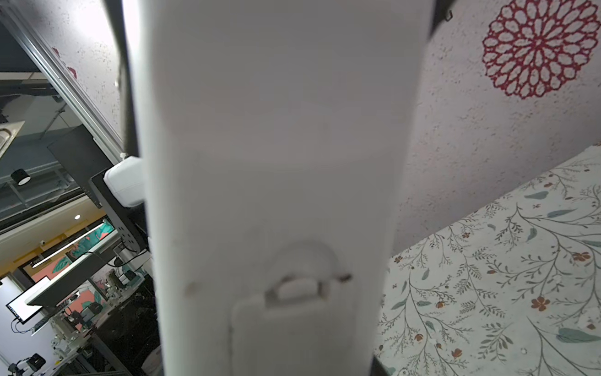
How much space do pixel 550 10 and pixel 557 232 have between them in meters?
0.360

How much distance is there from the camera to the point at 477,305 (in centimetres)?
41.9

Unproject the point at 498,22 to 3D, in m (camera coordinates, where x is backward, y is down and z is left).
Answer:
(-0.569, -0.267, -0.337)

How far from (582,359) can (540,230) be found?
0.192 m

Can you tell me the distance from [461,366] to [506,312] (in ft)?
0.275

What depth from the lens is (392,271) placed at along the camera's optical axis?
1.939ft

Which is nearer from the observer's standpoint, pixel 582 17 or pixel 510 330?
pixel 510 330

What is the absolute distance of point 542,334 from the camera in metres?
0.345

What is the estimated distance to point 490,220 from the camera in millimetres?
539

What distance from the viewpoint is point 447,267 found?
0.512m

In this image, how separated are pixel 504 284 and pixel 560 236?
0.093 metres

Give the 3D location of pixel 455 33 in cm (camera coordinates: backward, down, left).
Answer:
(-58.0, -25.8, -27.1)

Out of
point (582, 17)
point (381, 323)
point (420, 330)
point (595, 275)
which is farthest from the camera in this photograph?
point (582, 17)

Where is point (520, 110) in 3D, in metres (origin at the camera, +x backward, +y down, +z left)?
(-0.609, -0.133, -0.400)

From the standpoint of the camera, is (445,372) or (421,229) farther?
(421,229)

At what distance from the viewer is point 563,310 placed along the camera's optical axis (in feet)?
1.157

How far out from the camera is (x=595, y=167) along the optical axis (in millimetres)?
495

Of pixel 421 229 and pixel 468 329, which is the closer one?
pixel 468 329

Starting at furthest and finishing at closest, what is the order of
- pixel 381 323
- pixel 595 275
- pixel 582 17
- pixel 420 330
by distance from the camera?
pixel 582 17, pixel 381 323, pixel 420 330, pixel 595 275

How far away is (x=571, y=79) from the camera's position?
1.922 feet

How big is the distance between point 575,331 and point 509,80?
16.74 inches

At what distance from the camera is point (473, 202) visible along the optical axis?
66.6cm

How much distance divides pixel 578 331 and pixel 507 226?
0.197m
